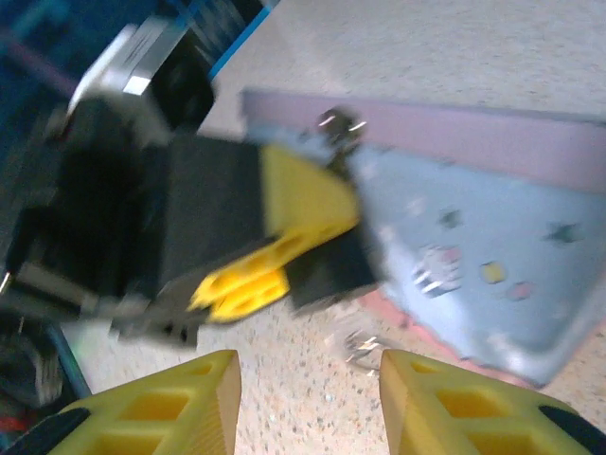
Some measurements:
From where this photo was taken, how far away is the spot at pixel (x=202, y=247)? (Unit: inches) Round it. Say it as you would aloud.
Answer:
Four inches.
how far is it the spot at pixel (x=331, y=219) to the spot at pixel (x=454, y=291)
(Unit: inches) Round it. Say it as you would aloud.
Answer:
Two inches.
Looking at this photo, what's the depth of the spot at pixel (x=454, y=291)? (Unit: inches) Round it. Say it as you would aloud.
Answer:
Five inches.
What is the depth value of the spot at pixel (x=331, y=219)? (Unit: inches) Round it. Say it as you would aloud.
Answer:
Five inches.
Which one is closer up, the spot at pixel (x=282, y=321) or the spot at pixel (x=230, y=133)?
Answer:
The spot at pixel (x=282, y=321).
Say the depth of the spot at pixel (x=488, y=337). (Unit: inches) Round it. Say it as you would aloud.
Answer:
Four inches.
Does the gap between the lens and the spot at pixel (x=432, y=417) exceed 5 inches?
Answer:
No.
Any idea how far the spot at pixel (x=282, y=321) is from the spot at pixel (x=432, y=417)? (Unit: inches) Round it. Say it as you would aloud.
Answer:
Nine inches.
